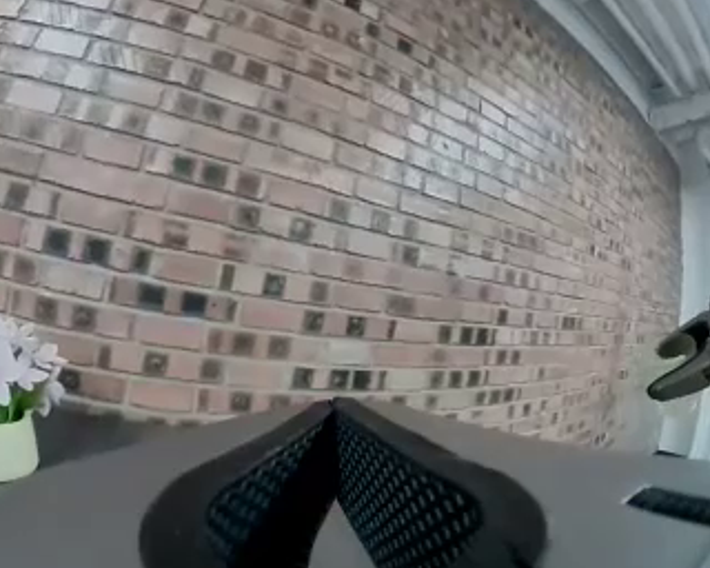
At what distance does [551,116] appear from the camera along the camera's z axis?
104.3 centimetres

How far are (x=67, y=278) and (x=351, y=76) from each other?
0.709 meters

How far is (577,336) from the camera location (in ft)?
3.867

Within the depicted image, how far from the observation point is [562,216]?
1.083m

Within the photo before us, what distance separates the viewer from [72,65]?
409mm

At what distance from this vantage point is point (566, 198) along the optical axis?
3.589 ft

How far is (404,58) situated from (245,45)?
41.1 centimetres

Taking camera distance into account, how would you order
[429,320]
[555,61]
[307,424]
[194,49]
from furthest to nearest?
1. [555,61]
2. [429,320]
3. [194,49]
4. [307,424]

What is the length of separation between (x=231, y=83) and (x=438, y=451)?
68.9 cm

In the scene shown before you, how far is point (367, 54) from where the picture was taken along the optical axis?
680 millimetres

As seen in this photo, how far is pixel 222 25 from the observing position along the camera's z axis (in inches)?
20.67

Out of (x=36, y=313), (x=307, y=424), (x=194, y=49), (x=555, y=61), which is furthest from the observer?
(x=555, y=61)

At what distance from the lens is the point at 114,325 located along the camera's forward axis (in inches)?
20.05

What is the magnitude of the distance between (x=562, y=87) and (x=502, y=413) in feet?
4.078

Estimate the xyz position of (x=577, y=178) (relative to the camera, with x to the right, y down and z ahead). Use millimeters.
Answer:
(880, -383, 1135)

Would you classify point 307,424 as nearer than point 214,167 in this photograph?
Yes

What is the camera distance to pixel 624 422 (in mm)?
1552

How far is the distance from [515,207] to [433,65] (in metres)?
0.486

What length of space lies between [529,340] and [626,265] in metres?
0.895

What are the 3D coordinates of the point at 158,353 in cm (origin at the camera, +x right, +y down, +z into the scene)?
(-34.6, 13.5, 54.9)

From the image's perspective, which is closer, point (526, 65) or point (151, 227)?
point (151, 227)

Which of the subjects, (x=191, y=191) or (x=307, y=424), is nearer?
(x=307, y=424)

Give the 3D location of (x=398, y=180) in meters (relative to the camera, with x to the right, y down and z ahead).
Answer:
(0.102, -0.237, 0.745)
